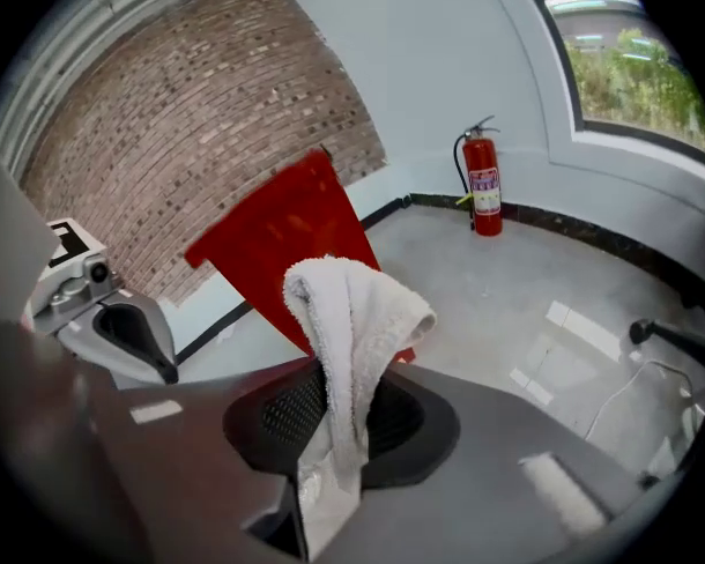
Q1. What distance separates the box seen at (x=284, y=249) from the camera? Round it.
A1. Approximately 20 cm.

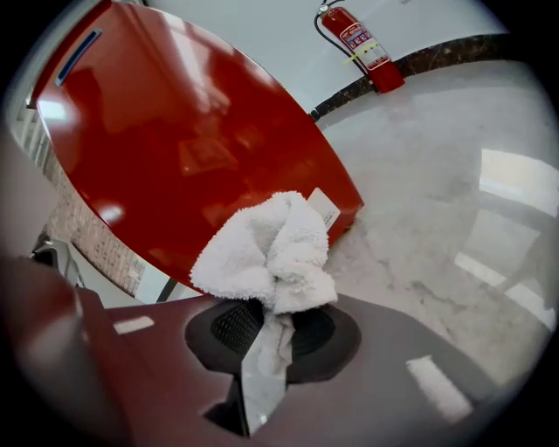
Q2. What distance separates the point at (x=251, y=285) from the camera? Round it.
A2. Approximately 8 cm.

